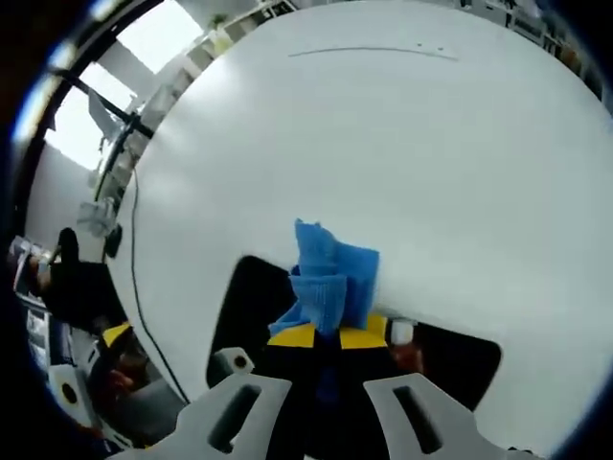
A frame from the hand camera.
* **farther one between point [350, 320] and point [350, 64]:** point [350, 64]
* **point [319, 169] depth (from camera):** 17.4 cm
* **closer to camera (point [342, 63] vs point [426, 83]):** point [426, 83]
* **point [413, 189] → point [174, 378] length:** 35.3 cm
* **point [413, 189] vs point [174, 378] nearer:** point [413, 189]
